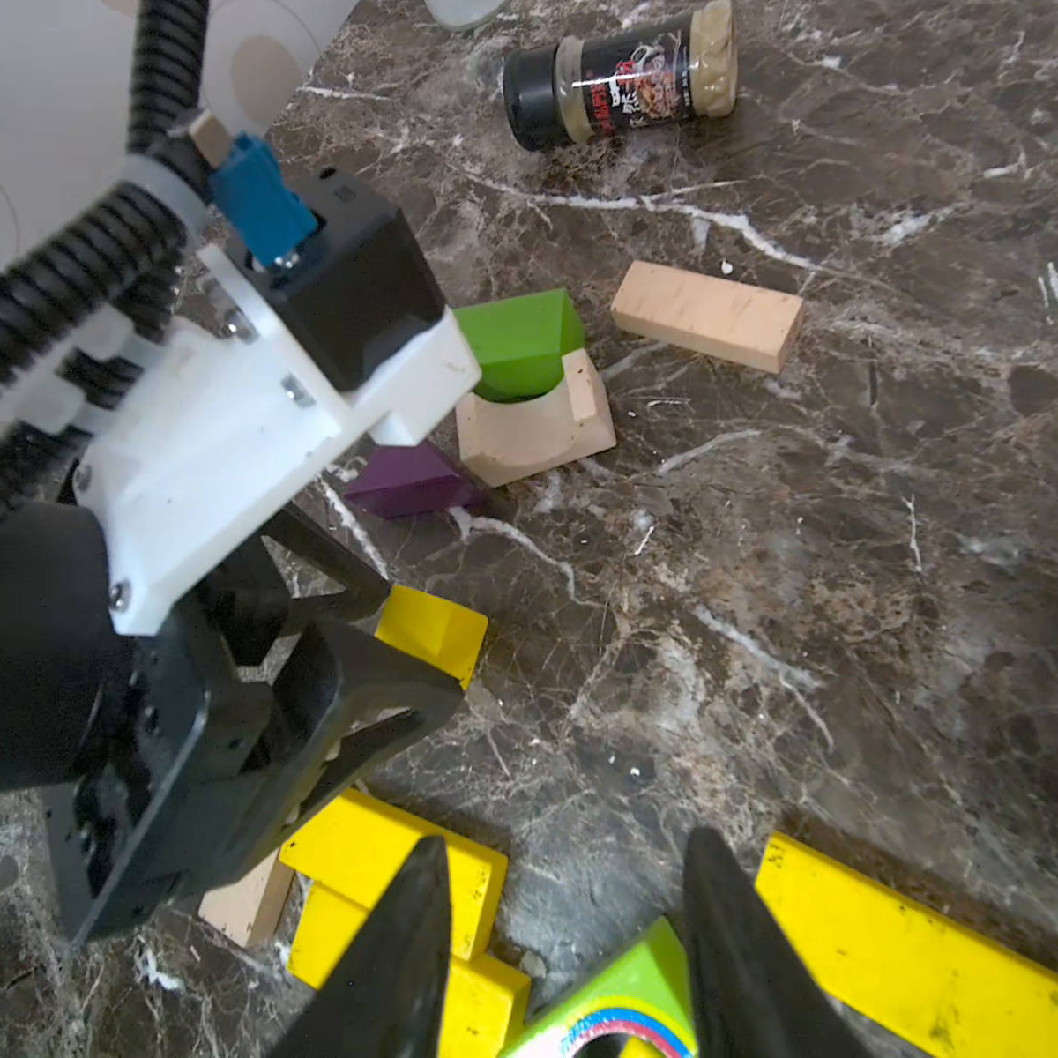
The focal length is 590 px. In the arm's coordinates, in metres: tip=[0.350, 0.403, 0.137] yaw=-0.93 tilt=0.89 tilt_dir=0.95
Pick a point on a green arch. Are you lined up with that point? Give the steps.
Green arch: pixel (601, 1008)
Where the gripper would land if it went straight down: (691, 813)
Gap right in the picture: about -0.025 m
Gap up in the picture: about -0.046 m
Picture right, in the arm's axes = (cos(yaw), sin(yaw)) = (cos(-0.93), sin(-0.93)) = (0.598, -0.802)
Picture up, in the arm's axes = (-sin(yaw), cos(yaw)) = (0.802, 0.598)
Move = gap right * picture right + gap up * picture up = -0.025 * (0.598, -0.802) + (-0.046) * (0.802, 0.598) = (-0.052, -0.007) m
Goal = tip + move = (0.350, 0.403) + (-0.052, -0.007) = (0.298, 0.396) m
Distance to move = sqrt((-0.052)^2 + (-0.007)^2) = 0.052 m
Lined up (within 0.02 m)? 0.052 >= 0.02, so no
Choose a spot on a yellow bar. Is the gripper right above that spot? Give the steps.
Yellow bar: pixel (939, 953)
Where the gripper would land if it went straight down: (691, 813)
Gap right in the picture: about 0.065 m
Gap up in the picture: about -0.030 m
Picture right, in the arm's axes = (cos(yaw), sin(yaw)) = (cos(-0.93), sin(-0.93)) = (0.598, -0.802)
Picture up, in the arm's axes = (-sin(yaw), cos(yaw)) = (0.802, 0.598)
Move = gap right * picture right + gap up * picture up = 0.065 * (0.598, -0.802) + (-0.030) * (0.802, 0.598) = (0.015, -0.070) m
Goal = tip + move = (0.350, 0.403) + (0.015, -0.070) = (0.365, 0.333) m
Distance to move = sqrt(0.015^2 + (-0.070)^2) = 0.072 m
Lined up (within 0.02 m)? 0.072 >= 0.02, so no
